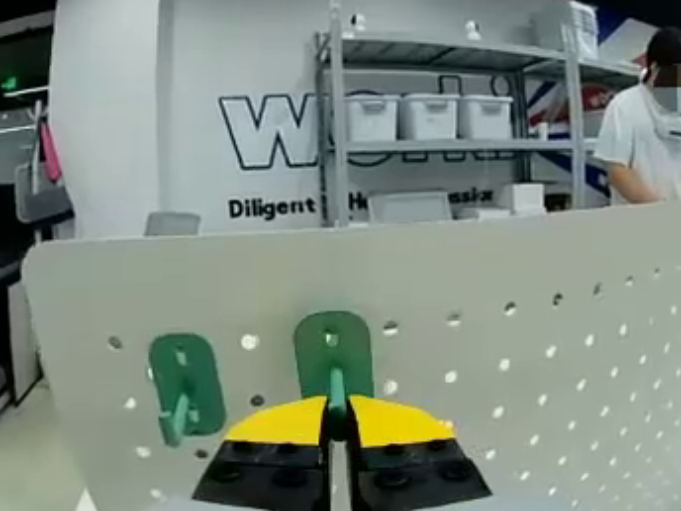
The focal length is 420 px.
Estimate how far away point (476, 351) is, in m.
0.156
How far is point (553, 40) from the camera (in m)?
2.462
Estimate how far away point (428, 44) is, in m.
2.132
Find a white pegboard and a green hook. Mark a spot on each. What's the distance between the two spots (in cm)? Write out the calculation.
White pegboard: pixel (577, 331), depth ≈ 16.5 cm
Green hook: pixel (333, 355), depth ≈ 12.7 cm
Offset across the image ≈ 11.5 cm
Depth offset = 16.5 − 12.7 = 3.8 cm
Total distance = √(offset across the image² + depth offset²) = √(11.5² + 3.8²) = 12.1 cm
